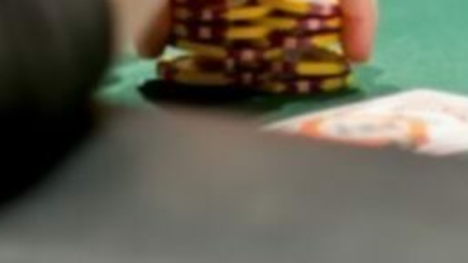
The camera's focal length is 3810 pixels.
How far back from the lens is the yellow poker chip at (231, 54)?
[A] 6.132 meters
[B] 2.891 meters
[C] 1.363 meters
C
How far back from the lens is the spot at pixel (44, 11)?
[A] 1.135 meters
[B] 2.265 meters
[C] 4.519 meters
A
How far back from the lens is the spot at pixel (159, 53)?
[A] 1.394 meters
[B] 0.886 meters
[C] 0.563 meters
A
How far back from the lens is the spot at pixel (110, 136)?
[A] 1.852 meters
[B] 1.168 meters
B
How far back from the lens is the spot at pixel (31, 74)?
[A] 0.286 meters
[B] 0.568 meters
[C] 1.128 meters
C
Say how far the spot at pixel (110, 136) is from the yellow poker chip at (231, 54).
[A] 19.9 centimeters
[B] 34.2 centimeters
A
